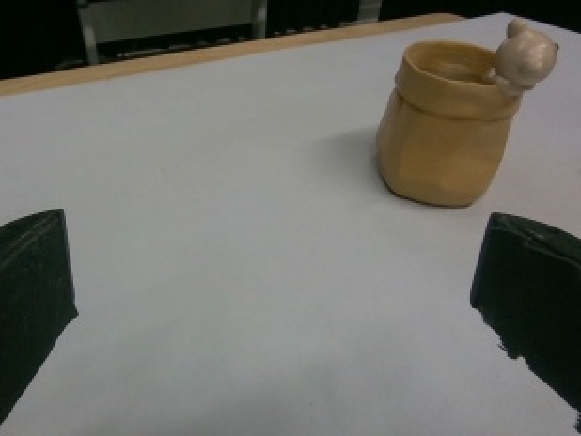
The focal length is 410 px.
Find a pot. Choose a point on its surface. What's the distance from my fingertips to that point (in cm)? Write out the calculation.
Where the fingertips would meet: at (268, 238), depth ≈ 11.4 cm
Pot: at (444, 126), depth ≈ 22.8 cm
Ahead = object depth − fingertip depth = 22.8 − 11.4 = 11.4 cm
Right of the fingertips ≈ 10.9 cm
Down from the fingertips ≈ -5.5 cm
Straight-line distance = √(ahead² + right² + down²) = √(11.4² + 10.9² + (-5.5)²) = 16.7 cm
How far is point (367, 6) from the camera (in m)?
2.719
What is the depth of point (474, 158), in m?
0.236
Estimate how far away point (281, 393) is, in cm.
16.8
